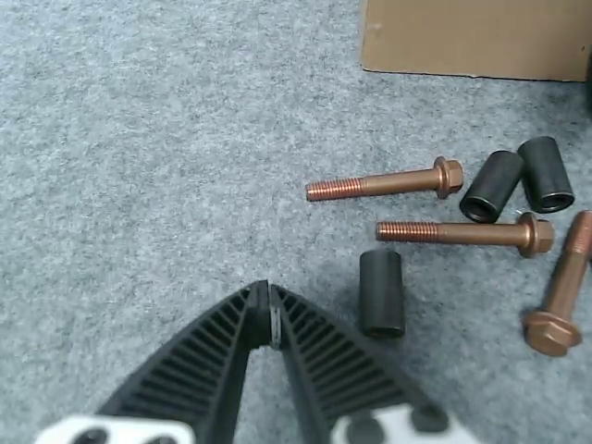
| camera depth of the box wall @ <471, 38> (inches) | 7.4 |
| camera depth of point <169, 44> (inches) | 7.3 |
| depth to the lone upright-lying sleeve @ <381, 293> (inches) | 5.6 |
| point <310, 404>/point <490, 306> farther from lens | point <490, 306> |
| line length the box wall @ <471, 38> to point <452, 384> (inches) | 5.7 |
| point <452, 384> camera depth (inches) | 5.8 |
| depth of point <509, 329> (inches) | 6.1 |
